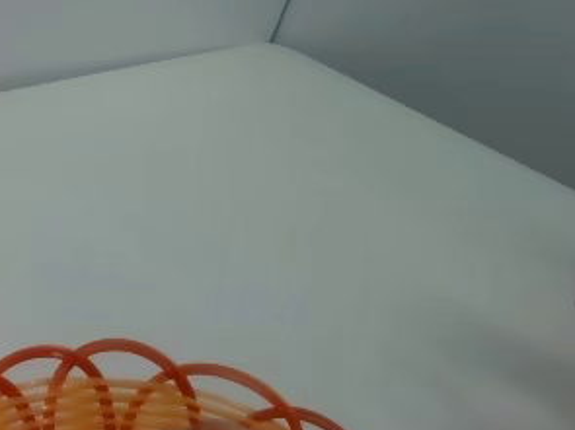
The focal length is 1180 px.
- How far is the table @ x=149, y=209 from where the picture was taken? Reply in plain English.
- The table @ x=149, y=209 appears at a camera distance of 57.1 centimetres.
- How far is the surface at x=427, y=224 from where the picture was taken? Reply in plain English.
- The surface at x=427, y=224 appears at a camera distance of 68.7 centimetres.
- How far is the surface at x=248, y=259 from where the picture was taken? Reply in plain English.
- The surface at x=248, y=259 appears at a camera distance of 56.2 centimetres.
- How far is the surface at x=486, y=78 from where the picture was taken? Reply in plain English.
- The surface at x=486, y=78 appears at a camera distance of 87.7 centimetres.
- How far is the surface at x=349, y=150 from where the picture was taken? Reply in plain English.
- The surface at x=349, y=150 appears at a camera distance of 75.4 centimetres.
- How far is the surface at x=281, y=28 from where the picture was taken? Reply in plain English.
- The surface at x=281, y=28 appears at a camera distance of 92.4 centimetres.
